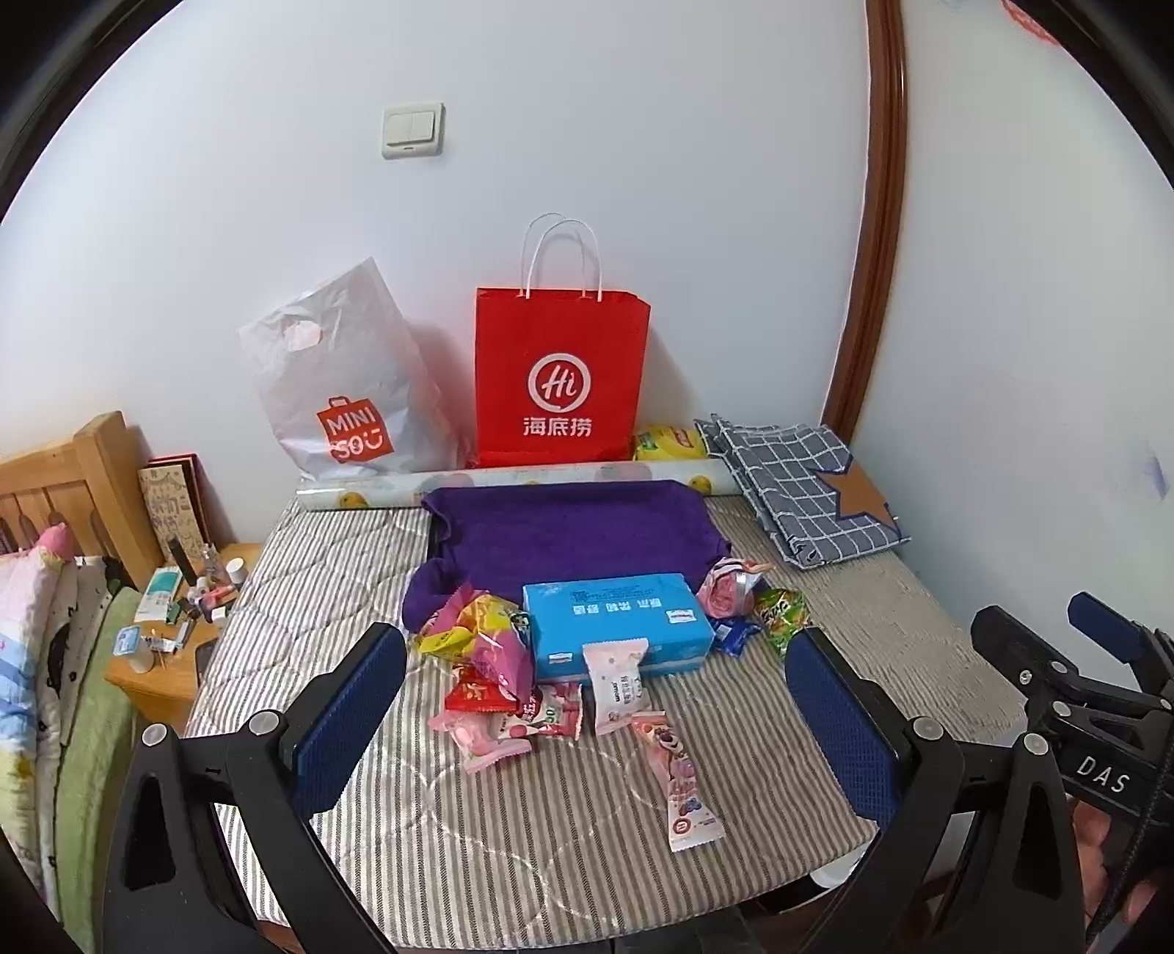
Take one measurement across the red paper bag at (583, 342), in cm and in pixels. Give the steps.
True size ≈ 22.6 cm
Opposite edges: (475, 342), (646, 342)
Size in the image = 646 - 475 = 171 px
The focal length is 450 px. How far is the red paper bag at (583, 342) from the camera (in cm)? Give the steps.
Depth = focal length × true size / size in the image = 450 × 22.6 / 171 = 59.5 cm
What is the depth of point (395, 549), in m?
0.51
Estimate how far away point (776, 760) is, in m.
0.31
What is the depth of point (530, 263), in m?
0.60
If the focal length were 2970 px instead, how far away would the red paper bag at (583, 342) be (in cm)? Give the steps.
Depth = focal length × true size / size in the image = 2970 × 22.6 / 171 = 392.5 cm
